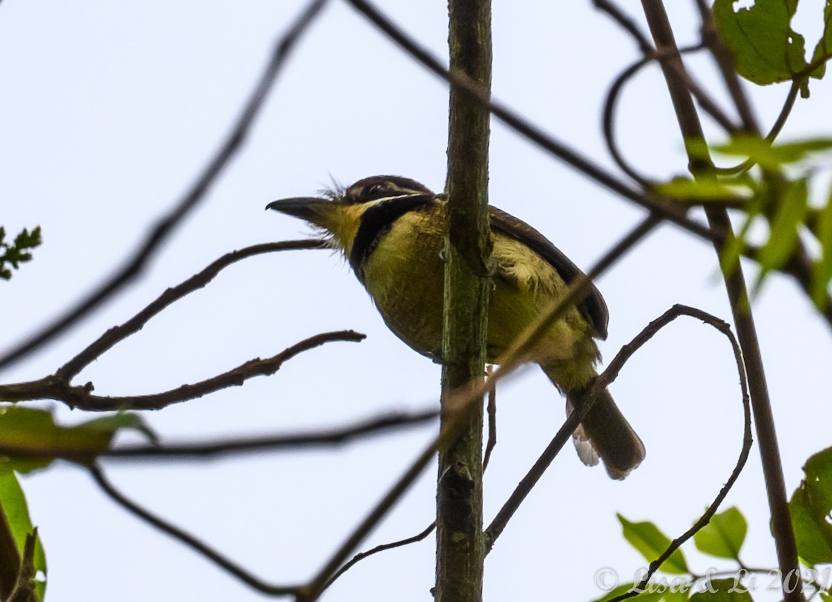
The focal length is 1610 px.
> Are the camera and the spot at pixel 410,279 separated by more than 0.44 meters? (Y/N)
Y
> What's the spatial distance between the small green leaflet seen at 653,544 and the thin bare twig seen at 583,410 (m)?
0.062
> Tell me which of the small green leaflet seen at 653,544 and the spot at pixel 629,447 is more distant from the lens.
spot at pixel 629,447
> Of the spot at pixel 507,328 and the thin bare twig seen at 583,410, which sits deeper in the scene?
spot at pixel 507,328
> what depth is the spot at pixel 466,484 at
(Unit: m)
0.497
